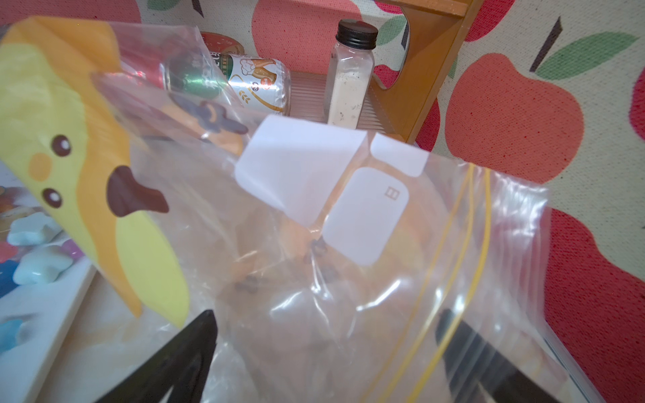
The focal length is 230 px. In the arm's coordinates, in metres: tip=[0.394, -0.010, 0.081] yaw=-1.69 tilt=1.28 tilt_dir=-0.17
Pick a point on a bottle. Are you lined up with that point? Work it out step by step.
Bottle: pixel (352, 57)
Going straight down, the gripper lands at: (306, 365)
Offset right in the picture ≈ 0.021 m
Offset up in the picture ≈ 0.228 m
Picture right, in the arm's axes = (cos(yaw), sin(yaw)) = (cos(-1.69), sin(-1.69)) = (-0.119, -0.993)
Picture up, in the arm's axes = (-sin(yaw), cos(yaw)) = (0.993, -0.119)
Move = offset right × picture right + offset up × picture up = 0.021 × (-0.119, -0.993) + 0.228 × (0.993, -0.119) = (0.224, -0.048) m
Target = tip + move = (0.394, -0.010) + (0.224, -0.048) = (0.618, -0.058) m
Distance to move = √(0.224² + (-0.048)²) = 0.229 m
Lined up (within 0.02 m)? 0.229 ≥ 0.02, so no
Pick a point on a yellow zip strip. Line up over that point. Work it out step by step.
Yellow zip strip: pixel (448, 334)
Going straight down, the gripper lands at: (306, 365)
Offset right in the picture ≈ 0.048 m
Offset up in the picture ≈ -0.004 m
Picture right, in the arm's axes = (cos(yaw), sin(yaw)) = (cos(-1.69), sin(-1.69)) = (-0.119, -0.993)
Picture up, in the arm's axes = (-sin(yaw), cos(yaw)) = (0.993, -0.119)
Move = offset right × picture right + offset up × picture up = 0.048 × (-0.119, -0.993) + (-0.004) × (0.993, -0.119) = (-0.010, -0.047) m
Target = tip + move = (0.394, -0.010) + (-0.010, -0.047) = (0.384, -0.057) m
Distance to move = √((-0.010)² + (-0.047)²) = 0.048 m
Lined up before moving (within 0.02 m)? 0.048 ≥ 0.02, so no
